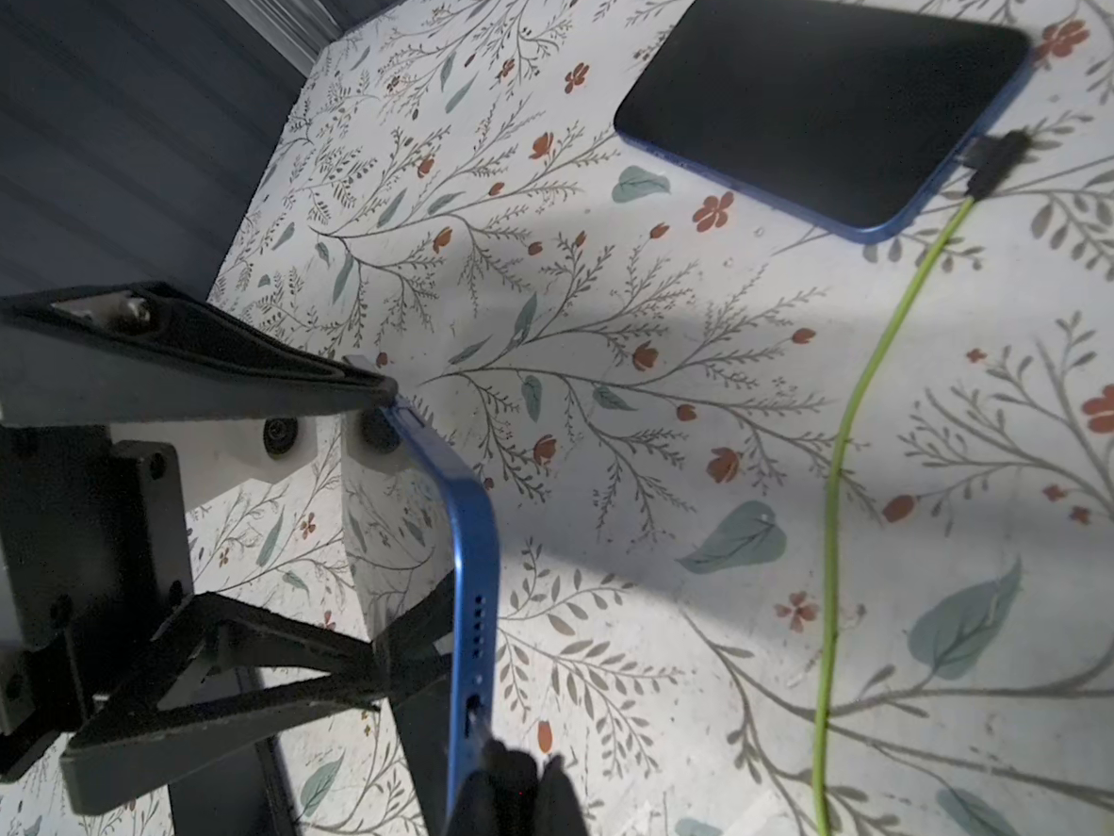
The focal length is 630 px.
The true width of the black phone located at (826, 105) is 0.077 m.
